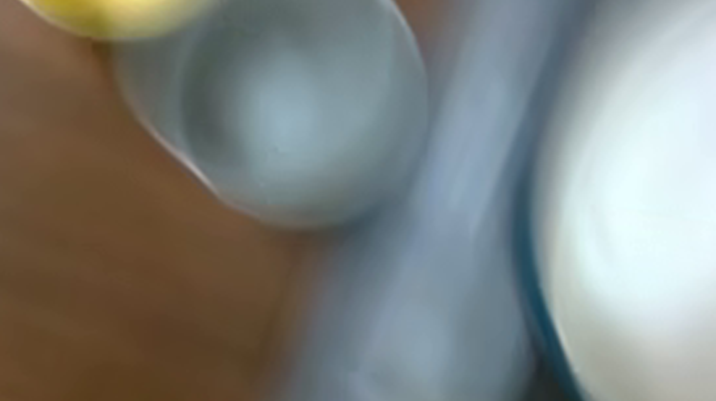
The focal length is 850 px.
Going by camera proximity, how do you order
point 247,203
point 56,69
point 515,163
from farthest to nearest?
point 515,163, point 247,203, point 56,69

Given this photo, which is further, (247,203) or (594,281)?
(594,281)

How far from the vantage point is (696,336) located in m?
0.364

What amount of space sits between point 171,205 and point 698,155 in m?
0.209

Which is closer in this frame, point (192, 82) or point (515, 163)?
point (192, 82)

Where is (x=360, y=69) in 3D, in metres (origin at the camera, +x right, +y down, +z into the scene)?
(0.000, -0.051, 0.334)

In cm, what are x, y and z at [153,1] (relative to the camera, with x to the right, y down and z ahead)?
(-6.2, -6.0, 25.1)

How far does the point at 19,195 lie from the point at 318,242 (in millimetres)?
115

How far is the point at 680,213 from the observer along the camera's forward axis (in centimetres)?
36.0

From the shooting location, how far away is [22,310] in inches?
12.08

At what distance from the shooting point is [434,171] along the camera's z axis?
34.5 centimetres

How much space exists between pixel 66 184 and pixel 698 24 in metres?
0.253

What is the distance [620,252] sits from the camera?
0.359 meters

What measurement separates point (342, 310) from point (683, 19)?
0.584ft

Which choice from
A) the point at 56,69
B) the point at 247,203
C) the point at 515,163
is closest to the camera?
the point at 56,69

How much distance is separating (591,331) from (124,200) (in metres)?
0.192

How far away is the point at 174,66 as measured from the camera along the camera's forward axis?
31.4cm

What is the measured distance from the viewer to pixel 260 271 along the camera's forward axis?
33.1cm

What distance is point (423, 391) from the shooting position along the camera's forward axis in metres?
0.353

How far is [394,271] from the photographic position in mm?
345

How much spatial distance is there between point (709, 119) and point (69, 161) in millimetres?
249

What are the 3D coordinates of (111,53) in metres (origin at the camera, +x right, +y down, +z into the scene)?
(-0.092, -0.055, 0.308)

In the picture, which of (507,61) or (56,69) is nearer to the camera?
(56,69)
